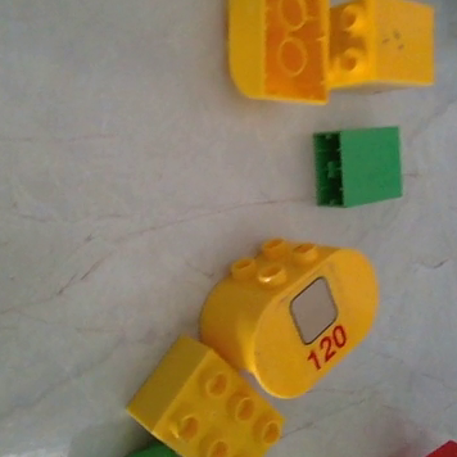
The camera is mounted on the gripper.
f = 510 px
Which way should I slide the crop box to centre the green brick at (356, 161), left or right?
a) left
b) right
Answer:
b
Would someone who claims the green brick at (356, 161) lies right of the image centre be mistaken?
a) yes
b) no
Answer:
b
